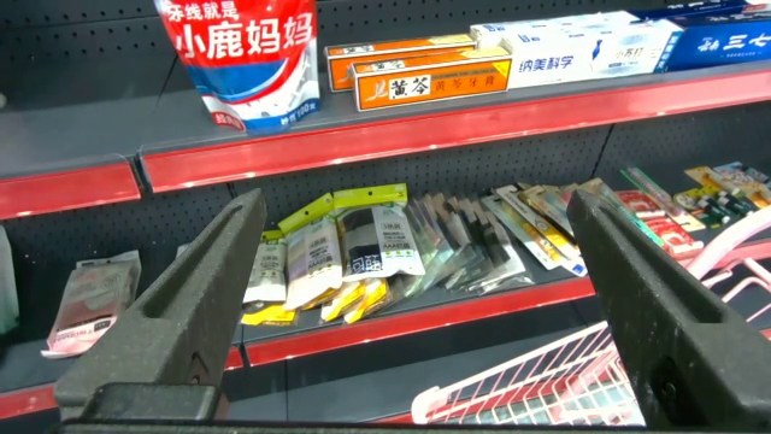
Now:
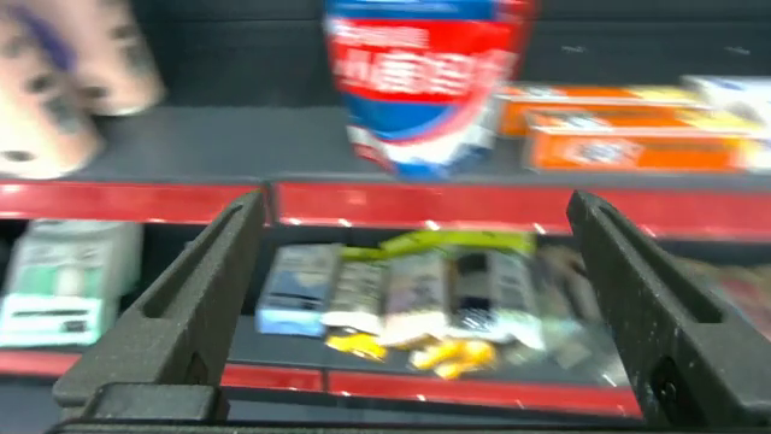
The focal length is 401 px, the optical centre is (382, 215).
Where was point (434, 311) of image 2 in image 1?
[331, 267]
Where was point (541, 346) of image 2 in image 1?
[424, 273]
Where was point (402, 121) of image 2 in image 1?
[239, 82]
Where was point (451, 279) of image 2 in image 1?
[340, 236]
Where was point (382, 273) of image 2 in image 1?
[282, 248]
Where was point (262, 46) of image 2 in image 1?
[111, 48]
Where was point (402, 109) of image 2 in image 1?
[235, 71]
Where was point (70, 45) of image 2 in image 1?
out of view
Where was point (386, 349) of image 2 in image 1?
[294, 312]
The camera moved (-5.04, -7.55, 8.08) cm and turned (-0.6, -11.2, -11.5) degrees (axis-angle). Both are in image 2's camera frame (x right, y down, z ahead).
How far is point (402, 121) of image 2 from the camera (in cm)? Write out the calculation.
Match in image 1: (239, 82)
Lens distortion: small
Without the rotation = (239, 82) rotated by (0.6, 11.2, 11.5) degrees = (350, 66)
Shift in y = 66 - 121 = -55 px
Pixels from centre = 66 - 215 = -149 px
Depth = (focal length * move down - pixels from centre * move ahead) / shift = (401 * (-7.55) - (-149) * 8.08) / (-55) = (-3027.55 - (-1203.92)) / (-55) = -1823.63 / (-55) = 33.2 cm
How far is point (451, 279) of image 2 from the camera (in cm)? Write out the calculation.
Match in image 1: (340, 236)
Lens distortion: small
Without the rotation = (340, 236) rotated by (0.6, 11.2, 11.5) degrees = (415, 231)
Shift in y = 231 - 279 = -48 px
Pixels from centre = 231 - 215 = 16 px
Depth = (focal length * move down - pixels from centre * move ahead) / shift = (401 * (-7.55) - 16 * 8.08) / (-48) = (-3027.55 - 129.28) / (-48) = -3156.83 / (-48) = 65.8 cm
